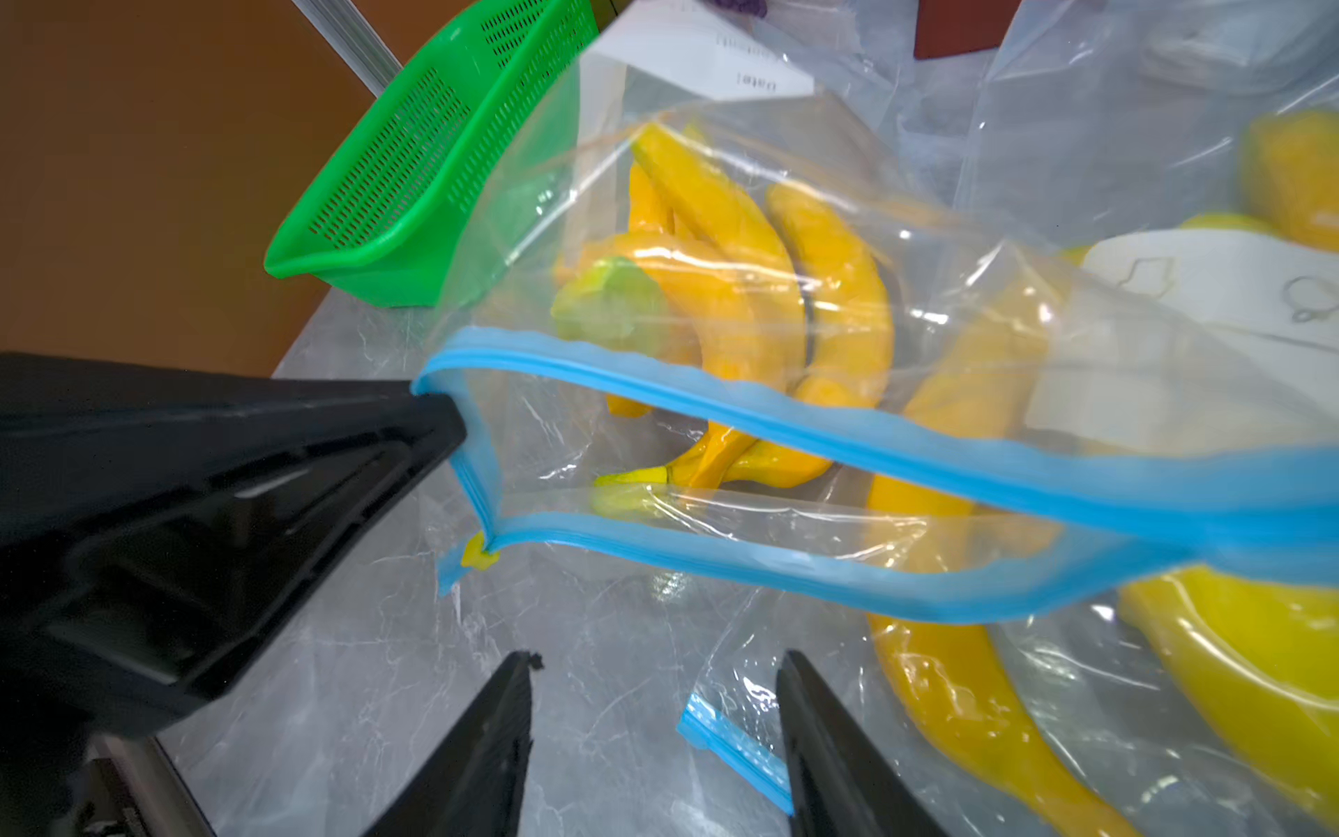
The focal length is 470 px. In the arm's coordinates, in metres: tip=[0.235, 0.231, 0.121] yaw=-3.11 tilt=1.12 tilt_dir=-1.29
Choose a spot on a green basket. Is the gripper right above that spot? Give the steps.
Green basket: pixel (411, 224)
Going straight down, the gripper lands at: (789, 709)
Offset right in the picture ≈ -0.197 m
Offset up in the picture ≈ 0.268 m
Picture right, in the arm's axes = (cos(yaw), sin(yaw)) = (cos(-3.11), sin(-3.11)) = (-1.000, -0.032)
Picture up, in the arm's axes = (-sin(yaw), cos(yaw)) = (0.032, -1.000)
Move = offset right × picture right + offset up × picture up = -0.197 × (-1.000, -0.032) + 0.268 × (0.032, -1.000) = (0.206, -0.262) m
Target = tip + move = (0.235, 0.231) + (0.206, -0.262) = (0.441, -0.031) m
Length of the move = √(0.206² + (-0.262)²) = 0.333 m
Lined up (within 0.02 m)? 0.333 ≥ 0.02, so no
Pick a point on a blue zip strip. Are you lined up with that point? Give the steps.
Blue zip strip: pixel (708, 730)
Going straight down, the gripper lands at: (789, 709)
Offset right in the picture ≈ -0.032 m
Offset up in the picture ≈ -0.006 m
Picture right, in the arm's axes = (cos(yaw), sin(yaw)) = (cos(-3.11), sin(-3.11)) = (-1.000, -0.032)
Picture up, in the arm's axes = (-sin(yaw), cos(yaw)) = (0.032, -1.000)
Move = offset right × picture right + offset up × picture up = -0.032 × (-1.000, -0.032) + (-0.006) × (0.032, -1.000) = (0.032, 0.007) m
Target = tip + move = (0.235, 0.231) + (0.032, 0.007) = (0.267, 0.238) m
Length of the move = √(0.032² + 0.007²) = 0.033 m
Lined up (within 0.02 m)? 0.033 ≥ 0.02, so no
